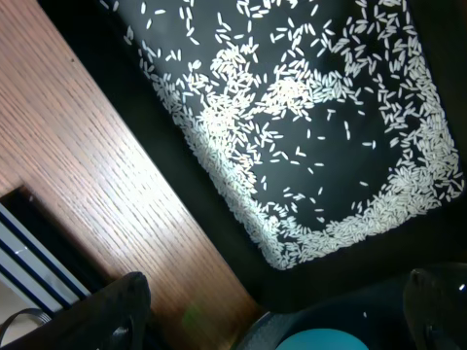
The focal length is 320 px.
What lateral correction lines the TCP up with the black tray seen at x=462, y=224? Roughly is fine. Spell it out.
Thirteen centimetres right.
Quick check: fingertips to the black tray seen at x=462, y=224, along the approach axis, how far? Roughly is fine. Spell it out.
Twelve centimetres.
